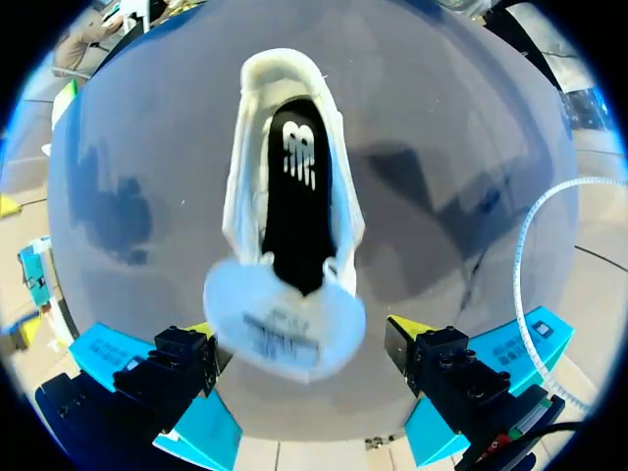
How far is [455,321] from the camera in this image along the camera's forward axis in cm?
24.7

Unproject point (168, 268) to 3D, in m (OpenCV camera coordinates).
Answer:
(-0.198, 0.039, 0.234)

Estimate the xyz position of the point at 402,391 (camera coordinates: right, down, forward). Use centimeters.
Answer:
(16.6, 27.7, 28.0)

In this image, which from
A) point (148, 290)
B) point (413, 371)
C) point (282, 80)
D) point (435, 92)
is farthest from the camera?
point (148, 290)

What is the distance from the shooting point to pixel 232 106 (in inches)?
7.50

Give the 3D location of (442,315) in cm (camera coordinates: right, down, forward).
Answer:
(18.7, 10.9, 24.3)

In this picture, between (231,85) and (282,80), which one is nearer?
(282,80)

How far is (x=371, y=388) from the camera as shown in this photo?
27.5 cm

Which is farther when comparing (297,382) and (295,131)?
(297,382)

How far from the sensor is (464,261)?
0.23 metres

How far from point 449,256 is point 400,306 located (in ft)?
0.30

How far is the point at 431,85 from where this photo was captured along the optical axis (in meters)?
0.18

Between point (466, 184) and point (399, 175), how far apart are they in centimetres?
10.1

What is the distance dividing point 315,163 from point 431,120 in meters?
0.16

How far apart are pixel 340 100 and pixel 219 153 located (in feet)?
0.48

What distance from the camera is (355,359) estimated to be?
0.26 meters

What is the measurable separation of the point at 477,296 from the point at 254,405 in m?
0.44

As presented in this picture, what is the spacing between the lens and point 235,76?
18.1 cm

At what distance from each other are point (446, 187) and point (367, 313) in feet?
0.60

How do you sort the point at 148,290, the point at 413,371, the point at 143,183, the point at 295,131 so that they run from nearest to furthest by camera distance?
the point at 413,371
the point at 295,131
the point at 143,183
the point at 148,290

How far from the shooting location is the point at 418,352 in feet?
0.21

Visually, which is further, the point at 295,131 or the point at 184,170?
the point at 184,170

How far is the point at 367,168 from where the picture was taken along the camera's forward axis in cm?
20.5
